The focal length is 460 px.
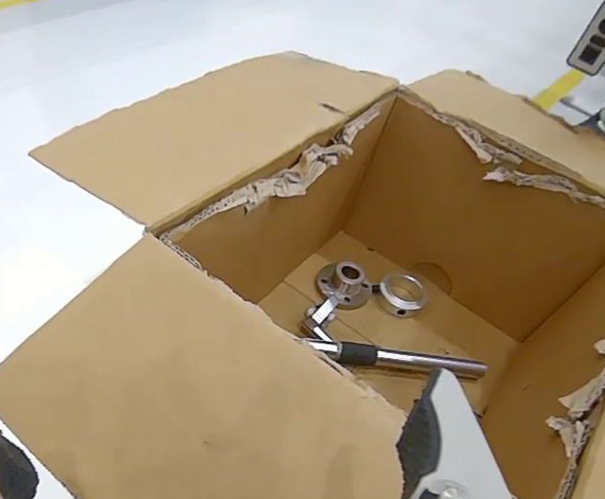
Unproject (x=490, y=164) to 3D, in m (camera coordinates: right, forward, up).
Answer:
(0.155, 0.442, 0.068)

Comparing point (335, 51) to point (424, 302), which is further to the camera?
point (335, 51)

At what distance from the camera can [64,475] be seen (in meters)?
0.158

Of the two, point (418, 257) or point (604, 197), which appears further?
point (418, 257)

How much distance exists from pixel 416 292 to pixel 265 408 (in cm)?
32.8

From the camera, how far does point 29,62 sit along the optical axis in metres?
2.053

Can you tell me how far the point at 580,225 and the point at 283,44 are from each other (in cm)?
247.9

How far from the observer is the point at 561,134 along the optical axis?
485mm

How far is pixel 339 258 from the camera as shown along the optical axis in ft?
1.697

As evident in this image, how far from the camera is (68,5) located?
2.560 meters

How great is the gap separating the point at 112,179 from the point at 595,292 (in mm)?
362

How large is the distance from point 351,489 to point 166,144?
242 millimetres

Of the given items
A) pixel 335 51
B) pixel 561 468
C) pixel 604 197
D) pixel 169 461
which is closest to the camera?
pixel 169 461

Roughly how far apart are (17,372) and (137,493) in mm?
83

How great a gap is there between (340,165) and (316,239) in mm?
92

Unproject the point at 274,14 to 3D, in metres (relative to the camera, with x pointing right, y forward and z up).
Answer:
(-0.179, 2.931, 1.330)

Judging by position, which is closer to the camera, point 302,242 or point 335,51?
point 302,242

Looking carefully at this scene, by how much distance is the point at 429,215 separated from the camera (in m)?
0.492

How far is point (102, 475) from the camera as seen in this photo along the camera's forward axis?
0.161 meters

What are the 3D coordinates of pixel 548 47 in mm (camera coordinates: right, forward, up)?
(1504, 3426, 1227)

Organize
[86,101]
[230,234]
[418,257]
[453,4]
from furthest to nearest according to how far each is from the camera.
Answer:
1. [453,4]
2. [86,101]
3. [418,257]
4. [230,234]

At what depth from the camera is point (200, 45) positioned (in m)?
2.463

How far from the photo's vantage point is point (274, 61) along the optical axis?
0.452 meters
